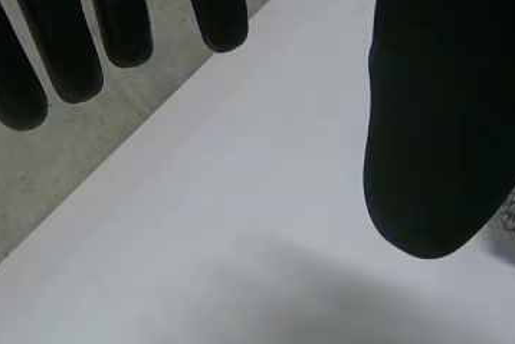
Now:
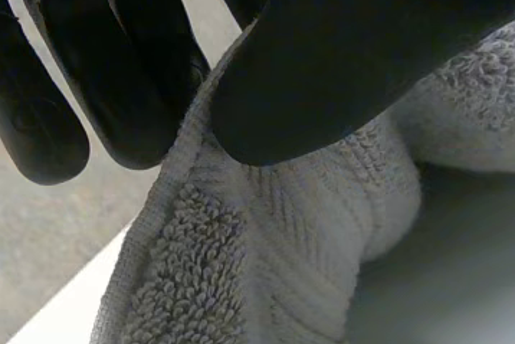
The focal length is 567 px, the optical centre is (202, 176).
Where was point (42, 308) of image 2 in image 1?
out of view
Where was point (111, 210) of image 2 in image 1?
out of view
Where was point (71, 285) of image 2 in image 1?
out of view
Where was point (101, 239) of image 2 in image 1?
out of view
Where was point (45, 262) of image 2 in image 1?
out of view
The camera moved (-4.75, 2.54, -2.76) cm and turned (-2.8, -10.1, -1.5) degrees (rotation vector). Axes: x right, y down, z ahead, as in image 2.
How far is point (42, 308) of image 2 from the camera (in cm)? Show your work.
In image 1: out of view, so can't triangulate
Estimated depth ≈ 67.0 cm
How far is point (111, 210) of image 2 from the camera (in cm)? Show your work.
In image 1: out of view, so can't triangulate
Estimated depth ≈ 67.5 cm
